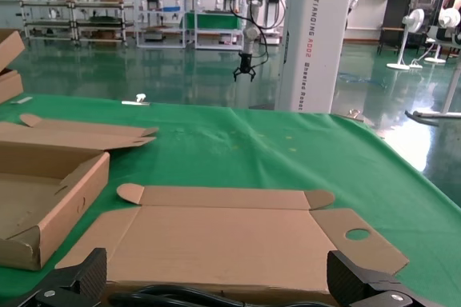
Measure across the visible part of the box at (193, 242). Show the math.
Physical size ≈ 34.1 cm
Opposite edges: (79, 239), (398, 250)
Apparent size = sqrt((398 - 79)^2 + (250 - 239)^2) = 319 px
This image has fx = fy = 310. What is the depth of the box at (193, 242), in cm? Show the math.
Distance from the camera = focal length * physical size / apparent size = 310 * 34.1 / 319 = 33.1 cm
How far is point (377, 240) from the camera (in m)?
0.346
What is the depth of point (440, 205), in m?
0.441
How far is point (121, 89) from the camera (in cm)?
336.2
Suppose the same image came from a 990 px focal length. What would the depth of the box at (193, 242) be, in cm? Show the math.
Distance from the camera = focal length * physical size / apparent size = 990 * 34.1 / 319 = 105.8 cm
